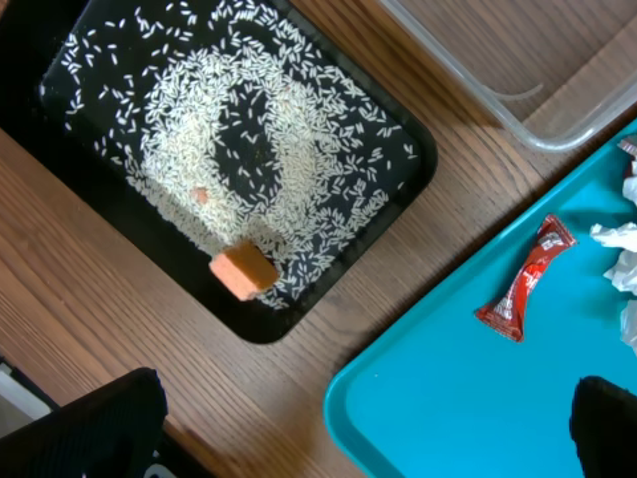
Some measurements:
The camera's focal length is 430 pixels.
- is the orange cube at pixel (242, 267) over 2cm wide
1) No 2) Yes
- 2)
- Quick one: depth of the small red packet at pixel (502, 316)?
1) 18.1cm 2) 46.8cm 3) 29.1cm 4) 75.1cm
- 3)
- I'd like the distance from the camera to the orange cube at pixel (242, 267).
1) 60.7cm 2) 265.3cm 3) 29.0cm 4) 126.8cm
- 3)
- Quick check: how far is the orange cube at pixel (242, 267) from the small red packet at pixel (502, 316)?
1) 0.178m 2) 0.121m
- 1)
